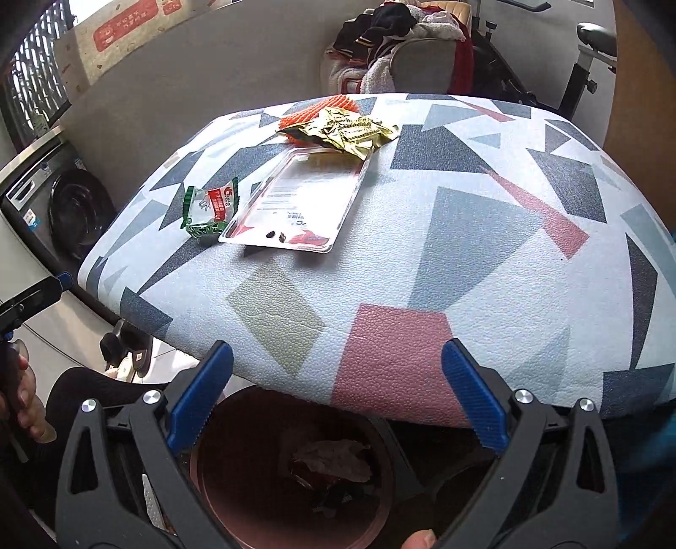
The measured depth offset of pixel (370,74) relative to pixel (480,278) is 50.5 cm.
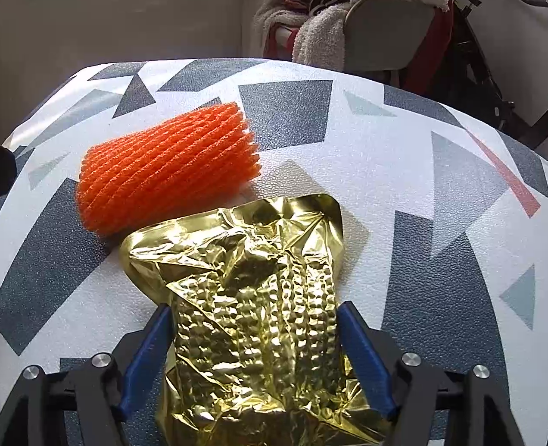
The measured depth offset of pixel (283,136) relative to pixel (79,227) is 5.3 cm.
